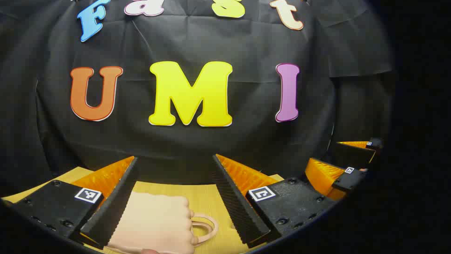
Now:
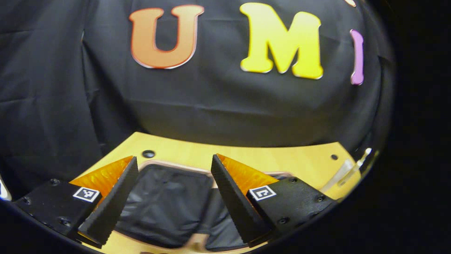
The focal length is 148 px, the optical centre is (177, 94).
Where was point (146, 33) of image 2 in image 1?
[80, 90]
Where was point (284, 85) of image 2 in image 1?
[190, 135]
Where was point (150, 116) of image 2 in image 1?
[86, 155]
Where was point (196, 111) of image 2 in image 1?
[117, 155]
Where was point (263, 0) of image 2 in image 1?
[172, 56]
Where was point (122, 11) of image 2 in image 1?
[66, 65]
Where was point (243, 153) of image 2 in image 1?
[162, 189]
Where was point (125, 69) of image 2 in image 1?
[66, 117]
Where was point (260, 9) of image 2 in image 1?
[167, 67]
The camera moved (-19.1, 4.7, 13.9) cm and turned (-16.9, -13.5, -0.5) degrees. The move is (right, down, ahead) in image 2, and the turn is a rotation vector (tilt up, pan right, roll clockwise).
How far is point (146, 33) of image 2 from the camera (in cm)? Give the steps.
Same point in image 1: (80, 90)
Lens distortion: too large to triangulate
Depth by eye ≈ 51.4 cm
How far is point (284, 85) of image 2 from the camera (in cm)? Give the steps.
Same point in image 1: (190, 135)
Lens distortion: too large to triangulate
Depth by eye ≈ 42.5 cm
